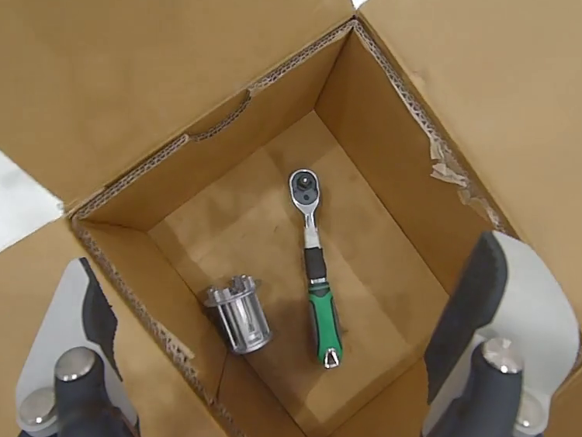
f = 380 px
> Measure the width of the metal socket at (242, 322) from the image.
About 4 centimetres across.
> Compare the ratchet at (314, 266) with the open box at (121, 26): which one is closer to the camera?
The open box is the nearer one.
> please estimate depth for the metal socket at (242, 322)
It's 34 centimetres away.
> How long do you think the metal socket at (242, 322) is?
I make the metal socket at (242, 322) about 6 centimetres.
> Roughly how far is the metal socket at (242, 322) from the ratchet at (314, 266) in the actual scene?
I get 9 centimetres.
